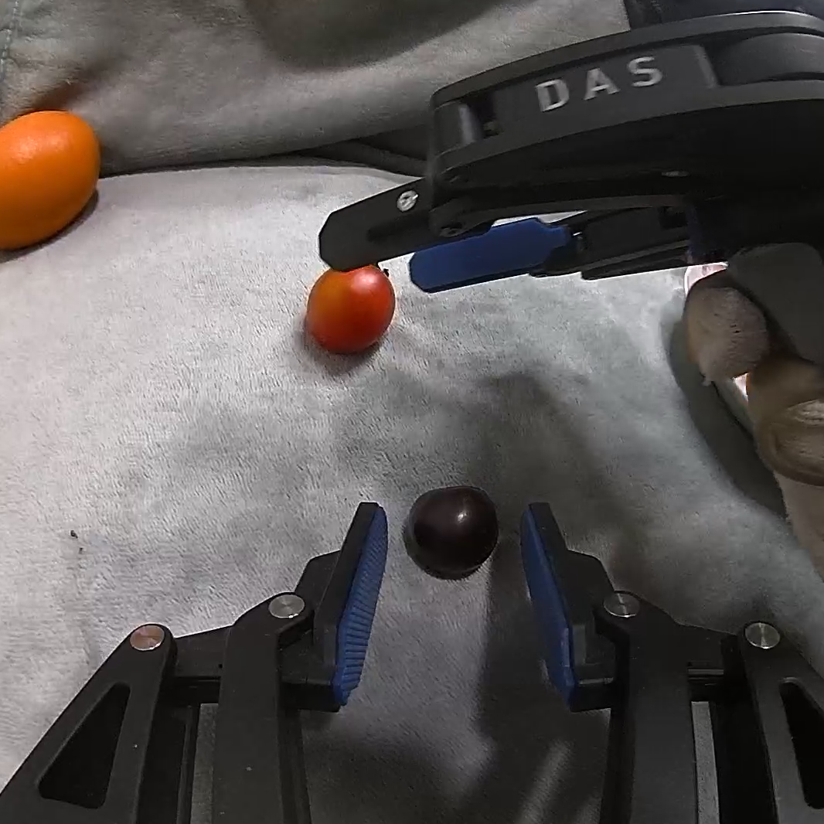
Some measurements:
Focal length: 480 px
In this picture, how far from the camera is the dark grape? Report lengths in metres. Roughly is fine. Approximately 0.12 m.
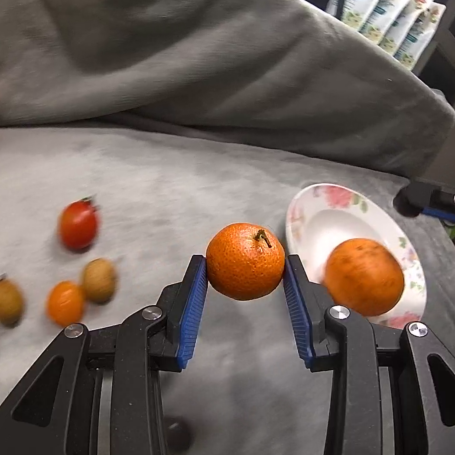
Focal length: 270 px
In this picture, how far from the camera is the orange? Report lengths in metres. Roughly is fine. Approximately 0.11 m.
